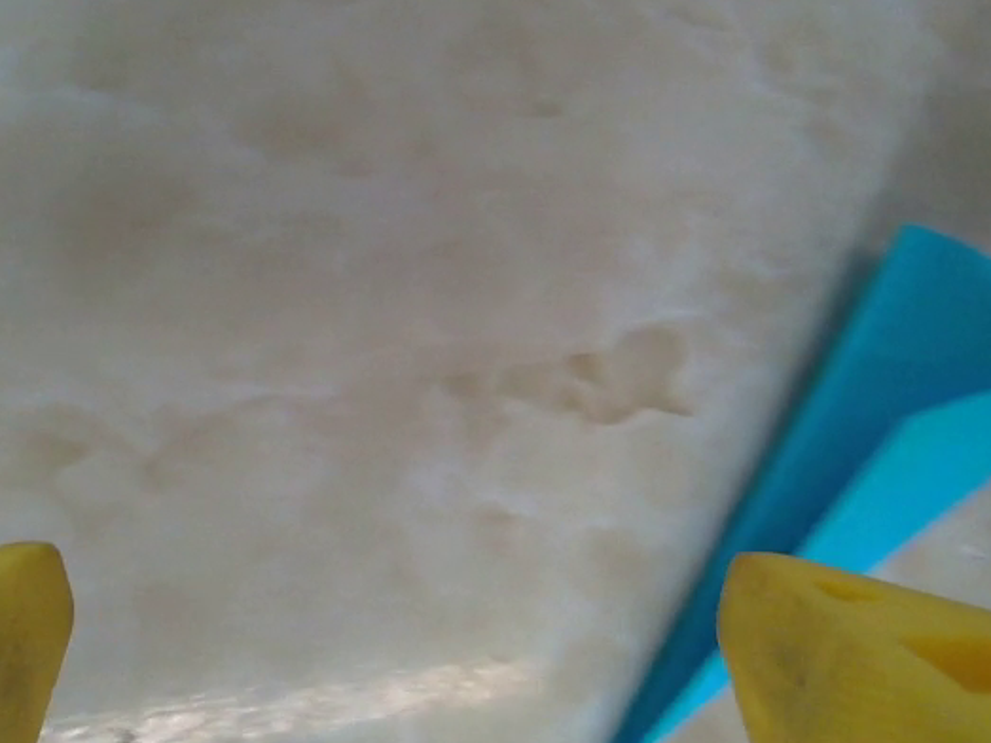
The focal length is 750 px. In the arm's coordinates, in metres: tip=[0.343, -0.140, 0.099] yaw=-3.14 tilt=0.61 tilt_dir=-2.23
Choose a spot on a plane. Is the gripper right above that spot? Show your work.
Plane: pixel (904, 406)
Spot straight below the gripper: (249, 469)
Offset right in the picture ≈ 0.182 m
Offset up in the picture ≈ 0.011 m
Picture right, in the arm's axes = (cos(yaw), sin(yaw)) = (cos(-3.14), sin(-3.14)) = (-1.000, -0.002)
Picture up, in the arm's axes = (-sin(yaw), cos(yaw)) = (0.002, -1.000)
Move = offset right · picture right + offset up · picture up = 0.182 · (-1.000, -0.002) + 0.011 · (0.002, -1.000) = (-0.182, -0.011) m
Target = tip + move = (0.343, -0.140) + (-0.182, -0.011) = (0.161, -0.151) m
Length of the move = √((-0.182)² + (-0.011)²) = 0.182 m
Lined up (within 0.02 m)? 0.182 ≥ 0.02, so no
